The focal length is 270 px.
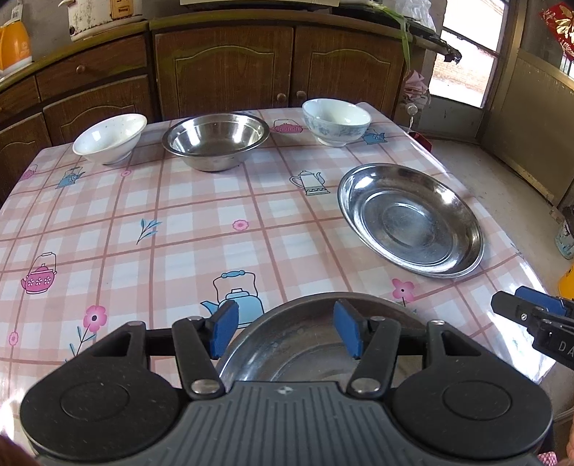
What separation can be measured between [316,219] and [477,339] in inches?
9.69

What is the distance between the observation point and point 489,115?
5.338 feet

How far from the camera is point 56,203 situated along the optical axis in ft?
1.100

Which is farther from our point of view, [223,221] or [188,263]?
[223,221]

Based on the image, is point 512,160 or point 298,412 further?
point 512,160

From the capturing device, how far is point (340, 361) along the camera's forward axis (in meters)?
0.214

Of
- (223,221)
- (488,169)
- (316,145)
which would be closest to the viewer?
(223,221)

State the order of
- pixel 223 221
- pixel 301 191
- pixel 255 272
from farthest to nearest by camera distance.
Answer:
1. pixel 301 191
2. pixel 223 221
3. pixel 255 272

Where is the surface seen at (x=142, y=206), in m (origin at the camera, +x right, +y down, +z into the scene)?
(-0.202, -0.038, 0.340)

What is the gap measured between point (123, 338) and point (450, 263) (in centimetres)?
34.3

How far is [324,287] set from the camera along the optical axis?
271 mm

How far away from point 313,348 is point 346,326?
0.407 ft

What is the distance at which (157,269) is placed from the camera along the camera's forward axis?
0.895ft

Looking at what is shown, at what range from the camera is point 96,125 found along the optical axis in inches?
16.60

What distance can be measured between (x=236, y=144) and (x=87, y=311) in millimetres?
347

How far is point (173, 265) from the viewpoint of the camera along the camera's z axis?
0.278m

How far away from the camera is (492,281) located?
284mm

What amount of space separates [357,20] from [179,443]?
87.7 cm

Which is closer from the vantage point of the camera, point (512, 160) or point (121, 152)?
point (121, 152)

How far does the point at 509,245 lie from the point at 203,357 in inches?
17.99

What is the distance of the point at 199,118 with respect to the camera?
1.445ft

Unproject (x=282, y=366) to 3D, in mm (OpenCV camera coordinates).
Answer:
(-4, 112, 208)

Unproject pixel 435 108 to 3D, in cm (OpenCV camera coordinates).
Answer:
(105.5, -90.0, 158.2)
